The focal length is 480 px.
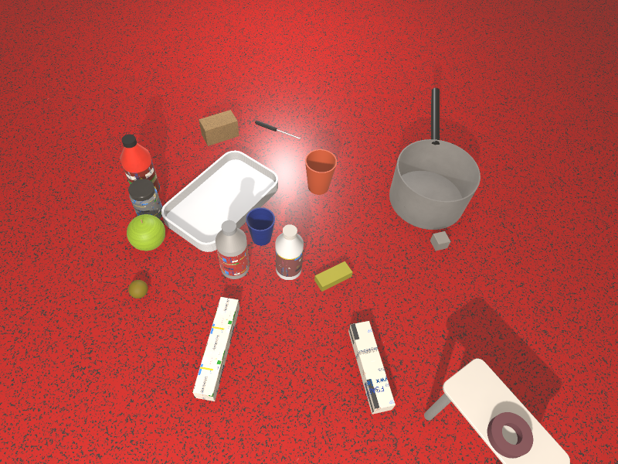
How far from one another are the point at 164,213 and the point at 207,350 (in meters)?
0.37

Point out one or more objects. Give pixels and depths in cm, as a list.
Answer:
- tray [219,199]: 119.8 cm
- jar [145,198]: 107.1 cm
- bottle [232,250]: 98.2 cm
- box [371,367]: 93.7 cm

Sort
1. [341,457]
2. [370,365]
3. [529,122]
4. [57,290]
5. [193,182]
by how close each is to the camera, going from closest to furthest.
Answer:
[341,457]
[370,365]
[57,290]
[193,182]
[529,122]

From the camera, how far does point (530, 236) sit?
1185 mm

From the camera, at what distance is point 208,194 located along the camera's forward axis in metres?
1.20

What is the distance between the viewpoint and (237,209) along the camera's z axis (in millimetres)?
1183

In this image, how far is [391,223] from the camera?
1185mm

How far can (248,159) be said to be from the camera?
4.097 ft

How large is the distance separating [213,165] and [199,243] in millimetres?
238

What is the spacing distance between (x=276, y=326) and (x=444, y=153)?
0.62 metres

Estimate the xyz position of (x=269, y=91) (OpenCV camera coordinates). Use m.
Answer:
(-0.118, -0.425, 1.442)

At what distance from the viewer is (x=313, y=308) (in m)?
1.04

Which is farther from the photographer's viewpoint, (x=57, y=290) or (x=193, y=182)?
(x=193, y=182)

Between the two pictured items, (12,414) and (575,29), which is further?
(575,29)

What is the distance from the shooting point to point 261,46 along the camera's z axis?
1.56 meters

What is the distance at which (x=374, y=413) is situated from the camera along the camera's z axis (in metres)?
0.92

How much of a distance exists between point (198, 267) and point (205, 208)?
0.17 metres

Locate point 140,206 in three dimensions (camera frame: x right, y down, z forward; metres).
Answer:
(-0.385, -0.059, 1.085)
